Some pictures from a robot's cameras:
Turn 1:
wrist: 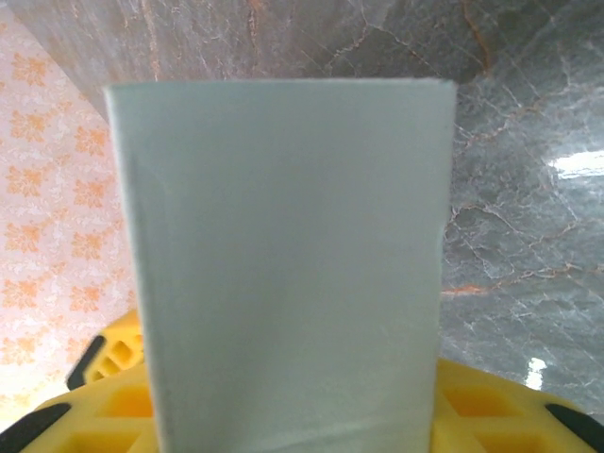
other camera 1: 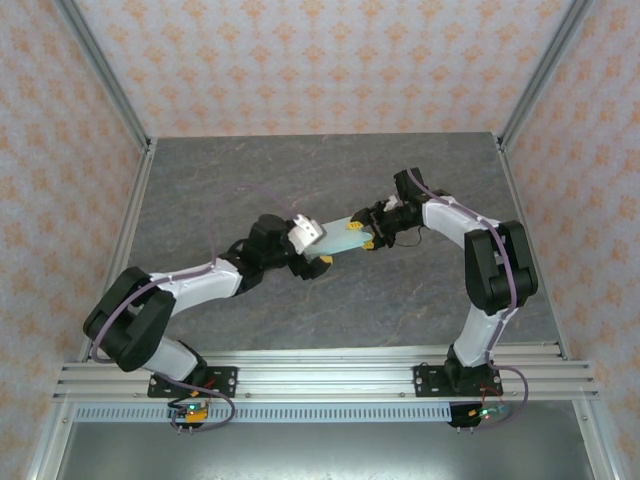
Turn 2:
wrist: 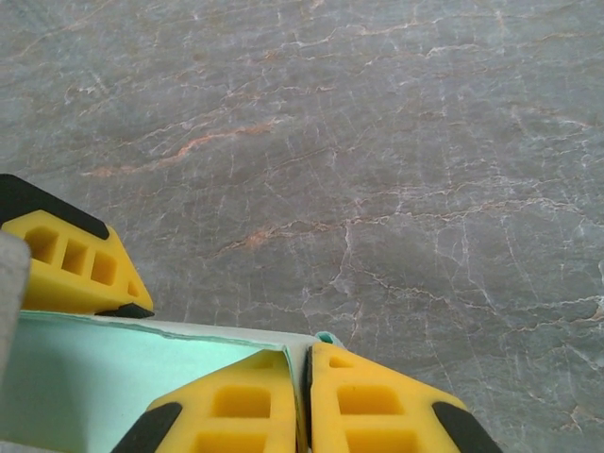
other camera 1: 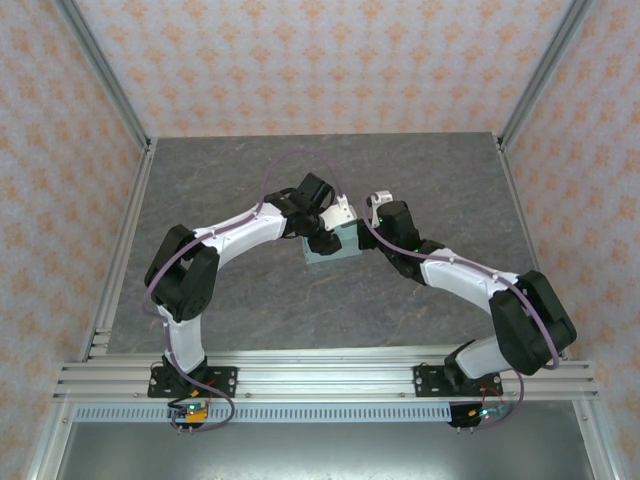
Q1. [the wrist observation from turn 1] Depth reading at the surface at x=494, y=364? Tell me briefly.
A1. Estimated at 214 millimetres.

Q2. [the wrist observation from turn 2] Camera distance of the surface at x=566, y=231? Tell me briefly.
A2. Approximately 207 millimetres.

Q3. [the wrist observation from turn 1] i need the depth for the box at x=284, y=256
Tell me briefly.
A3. I'd estimate 49 millimetres.

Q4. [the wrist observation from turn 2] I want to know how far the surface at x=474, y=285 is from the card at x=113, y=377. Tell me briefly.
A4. That's roughly 179 millimetres.

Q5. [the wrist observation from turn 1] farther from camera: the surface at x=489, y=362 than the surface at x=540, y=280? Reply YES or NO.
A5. YES

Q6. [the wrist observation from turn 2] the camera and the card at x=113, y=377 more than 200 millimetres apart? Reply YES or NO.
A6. NO

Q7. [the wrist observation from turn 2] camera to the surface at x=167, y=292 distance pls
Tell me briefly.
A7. It's about 246 millimetres away.

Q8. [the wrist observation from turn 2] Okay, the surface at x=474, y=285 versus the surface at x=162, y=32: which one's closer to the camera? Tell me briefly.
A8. The closer one is the surface at x=474, y=285.

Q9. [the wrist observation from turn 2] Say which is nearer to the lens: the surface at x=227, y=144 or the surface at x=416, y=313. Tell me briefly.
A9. The surface at x=416, y=313, it seems.

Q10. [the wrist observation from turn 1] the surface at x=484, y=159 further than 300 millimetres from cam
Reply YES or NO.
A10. NO

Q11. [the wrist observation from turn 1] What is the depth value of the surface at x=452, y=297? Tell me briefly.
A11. Roughly 199 millimetres.

